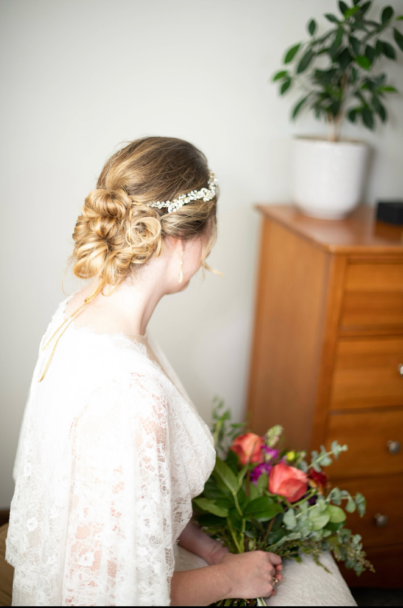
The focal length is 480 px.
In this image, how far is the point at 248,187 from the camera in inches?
68.9

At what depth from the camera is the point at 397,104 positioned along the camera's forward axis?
177 cm

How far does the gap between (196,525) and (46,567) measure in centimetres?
42

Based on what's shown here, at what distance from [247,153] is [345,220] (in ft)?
1.41

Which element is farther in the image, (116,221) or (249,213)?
(249,213)

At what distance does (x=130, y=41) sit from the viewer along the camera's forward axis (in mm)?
1490

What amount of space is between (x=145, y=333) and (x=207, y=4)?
1.13 m

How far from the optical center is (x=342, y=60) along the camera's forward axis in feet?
4.88

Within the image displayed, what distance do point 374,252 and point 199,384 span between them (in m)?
0.93

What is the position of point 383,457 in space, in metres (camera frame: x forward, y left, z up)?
(1.47, -0.56, -0.47)

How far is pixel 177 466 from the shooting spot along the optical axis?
2.93ft

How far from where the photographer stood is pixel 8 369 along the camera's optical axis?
5.45 ft

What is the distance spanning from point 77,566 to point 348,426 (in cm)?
93

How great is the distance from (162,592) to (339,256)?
2.88 feet

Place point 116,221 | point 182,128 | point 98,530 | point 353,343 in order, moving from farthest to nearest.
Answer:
1. point 182,128
2. point 353,343
3. point 116,221
4. point 98,530

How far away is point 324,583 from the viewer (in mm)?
1003

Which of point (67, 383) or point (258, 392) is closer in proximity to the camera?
point (67, 383)

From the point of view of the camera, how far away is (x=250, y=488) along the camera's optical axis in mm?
1028

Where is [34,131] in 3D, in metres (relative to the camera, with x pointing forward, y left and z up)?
(1.49, 0.52, 0.54)

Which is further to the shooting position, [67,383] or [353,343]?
[353,343]

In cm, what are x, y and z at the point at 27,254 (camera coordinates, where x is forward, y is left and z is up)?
(158, 58, 17)

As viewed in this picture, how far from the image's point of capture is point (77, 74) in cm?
148

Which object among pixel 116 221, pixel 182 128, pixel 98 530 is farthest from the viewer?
pixel 182 128
